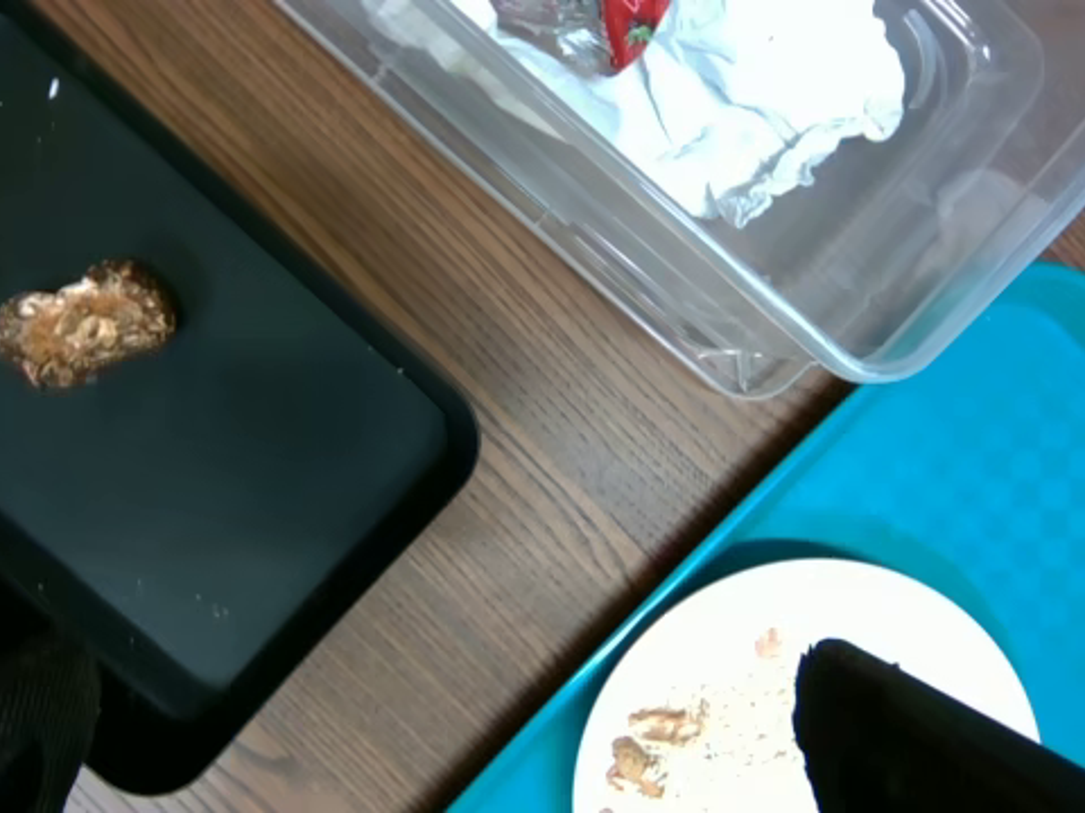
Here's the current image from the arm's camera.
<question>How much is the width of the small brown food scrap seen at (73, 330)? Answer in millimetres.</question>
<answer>roughly 31 millimetres</answer>
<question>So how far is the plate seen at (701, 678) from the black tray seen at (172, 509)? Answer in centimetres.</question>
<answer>roughly 22.4 centimetres</answer>
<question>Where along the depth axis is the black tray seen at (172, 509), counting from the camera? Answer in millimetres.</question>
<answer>roughly 294 millimetres</answer>
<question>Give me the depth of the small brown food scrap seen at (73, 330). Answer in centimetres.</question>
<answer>roughly 26.6 centimetres</answer>
